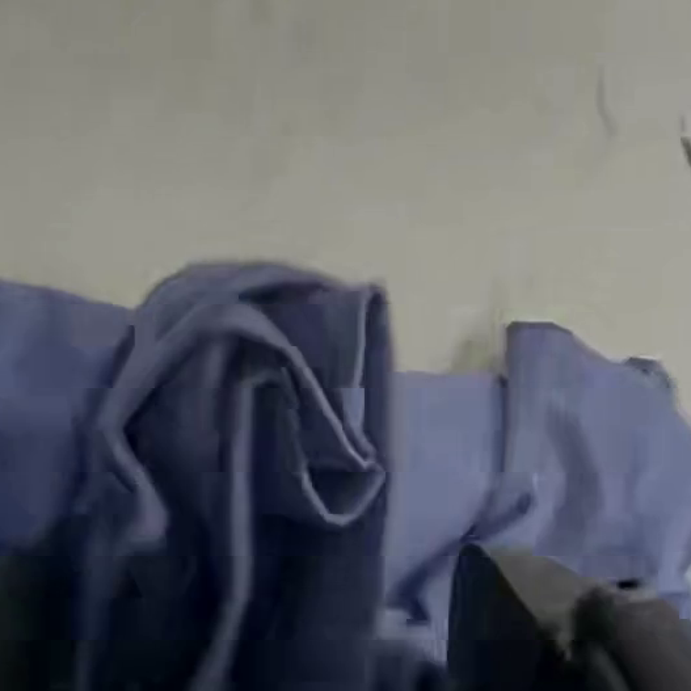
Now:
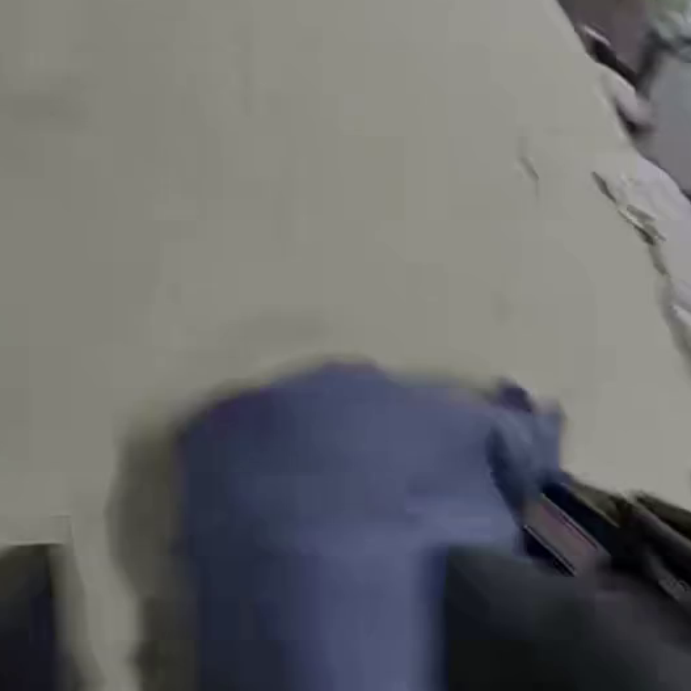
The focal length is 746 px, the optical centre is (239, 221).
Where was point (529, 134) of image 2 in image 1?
[615, 79]
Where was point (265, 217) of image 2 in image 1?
[250, 140]
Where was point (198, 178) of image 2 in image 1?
[168, 86]
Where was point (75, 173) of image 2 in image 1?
out of view
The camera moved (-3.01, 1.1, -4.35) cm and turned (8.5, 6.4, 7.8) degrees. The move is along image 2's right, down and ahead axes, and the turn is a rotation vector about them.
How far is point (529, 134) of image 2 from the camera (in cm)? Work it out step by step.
Match in image 1: (615, 79)
Lens distortion: too large to triangulate
Estimated depth ~ 57.2 cm
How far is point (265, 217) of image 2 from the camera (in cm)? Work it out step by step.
Match in image 1: (250, 140)
Lens distortion: small
Without the rotation = (250, 140) rotated by (-8.5, -6.4, -7.8) degrees = (163, 256)
Disparity in x = 163 - 265 = -102 px
Pixels from centre = 163 - 239 = -76 px
Depth = (focal length * move right - pixels from centre * move ahead) / disparity = (746 * (-3.01) - (-76) * (-4.35)) / (-102) = (-2245.46 - 330.6) / (-102) = -2576.06 / (-102) = 25.3 cm
